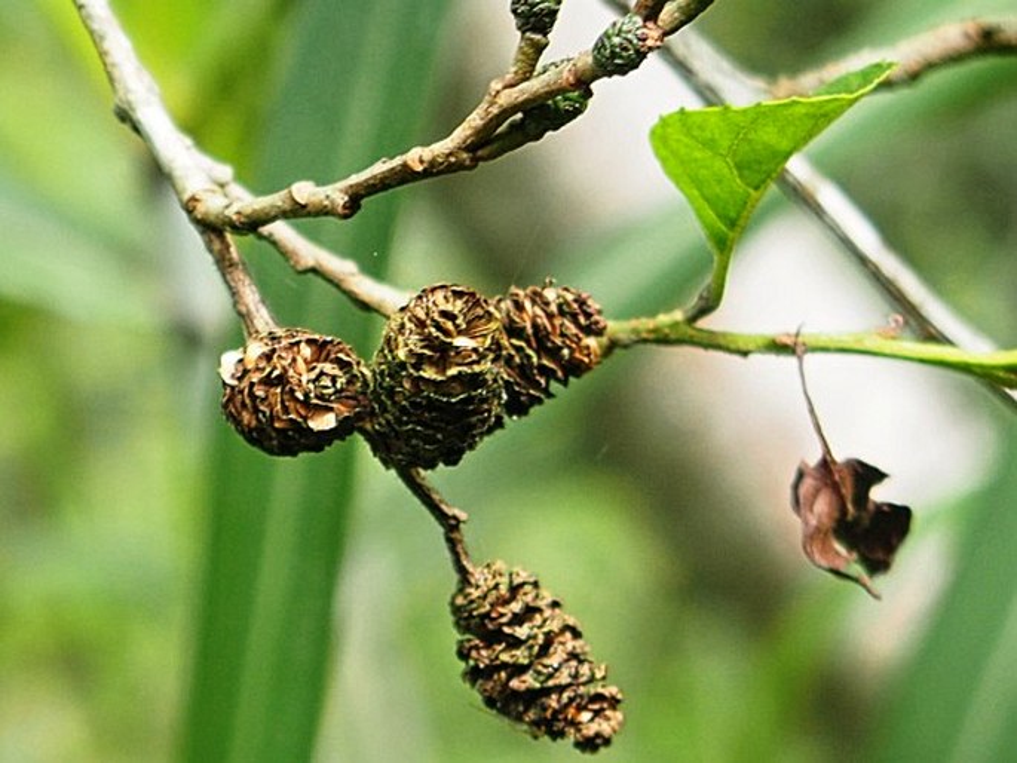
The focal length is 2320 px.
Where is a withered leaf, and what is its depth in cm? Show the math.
Location: (847, 518)
Opposite edges: (803, 462), (878, 597)
Span in pixels = sqrt((878 - 803)^2 + (597 - 462)^2) = 154 px
Actual span ≈ 1.4 cm
Depth = focal length * actual span / span in pixels = 2320 * 1.4 / 154 = 21.1 cm
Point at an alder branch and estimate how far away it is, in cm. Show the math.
Location: (830, 202)
Opposite edges: (616, 0), (1014, 407)
Span in pixels = sqrt((1014 - 616)^2 + (407 - 0)^2) = 569 px
Actual span ≈ 6.6 cm
Depth = focal length * actual span / span in pixels = 2320 * 6.6 / 569 = 26.9 cm
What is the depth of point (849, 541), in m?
0.219
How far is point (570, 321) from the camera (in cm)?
21.6
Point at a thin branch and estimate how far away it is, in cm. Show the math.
Location: (446, 147)
Opposite edges: (205, 223), (708, 5)
Span in pixels = sqrt((708 - 205)^2 + (223 - 5)^2) = 548 px
Actual span ≈ 4.4 cm
Depth = focal length * actual span / span in pixels = 2320 * 4.4 / 548 = 18.6 cm
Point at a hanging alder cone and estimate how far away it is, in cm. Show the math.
Location: (532, 659)
Opposite edges: (466, 581), (606, 745)
Span in pixels = sqrt((606 - 466)^2 + (745 - 581)^2) = 216 px
Actual span ≈ 2.0 cm
Depth = focal length * actual span / span in pixels = 2320 * 2.0 / 216 = 21.5 cm
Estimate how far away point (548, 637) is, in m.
0.210
